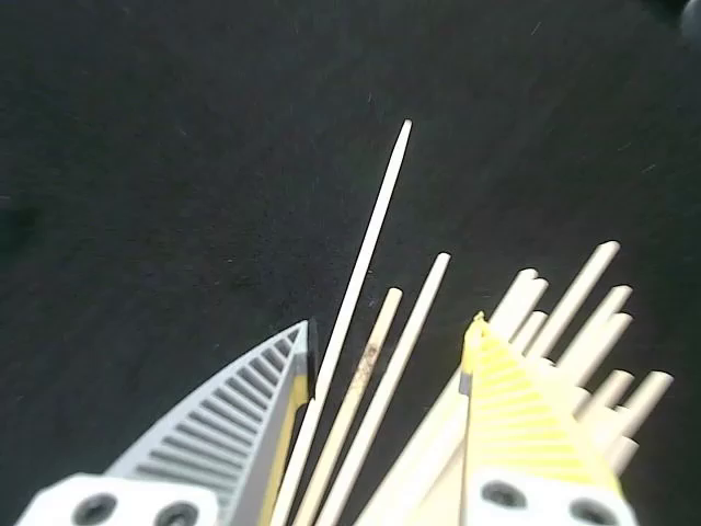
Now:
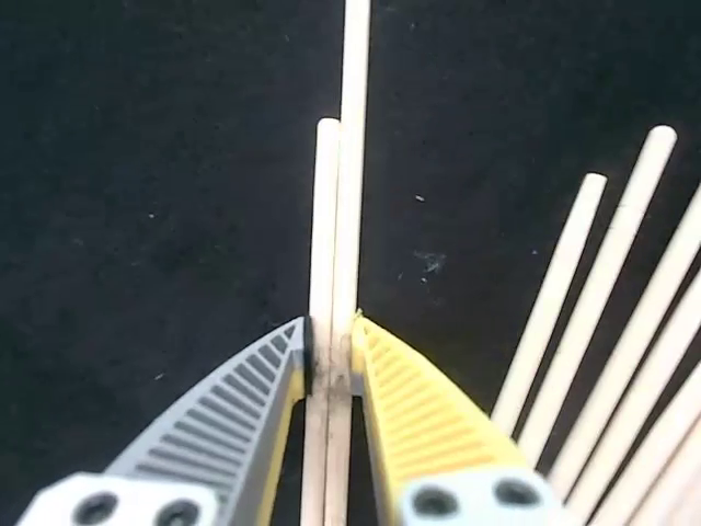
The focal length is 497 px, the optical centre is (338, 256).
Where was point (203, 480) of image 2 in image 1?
on the gripper
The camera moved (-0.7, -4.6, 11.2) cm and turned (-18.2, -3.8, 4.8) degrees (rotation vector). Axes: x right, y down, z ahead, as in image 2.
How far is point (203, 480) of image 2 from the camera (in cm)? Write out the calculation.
Match in image 1: it moves with the camera, so can't triangulate
Estimated depth: about 8.0 cm
